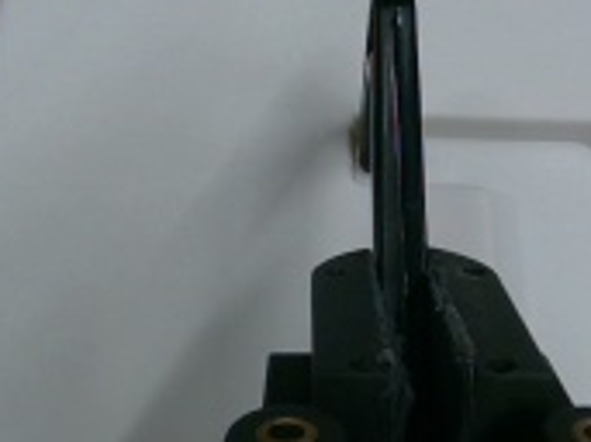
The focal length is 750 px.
the point at 174,191 distance to camera (metres):
0.153
camera-to-point at 115,260 distance (metres):
0.144
dist the point at 513,132 to the point at 288,60 (metres):
0.052
sensor-to-point at 575,15 distance (metres):
0.173
the point at 513,132 depth (metres):
0.163
sensor-to-point at 288,60 distance (metres):
0.170
distance from camera to the point at 105,243 (metres):
0.146
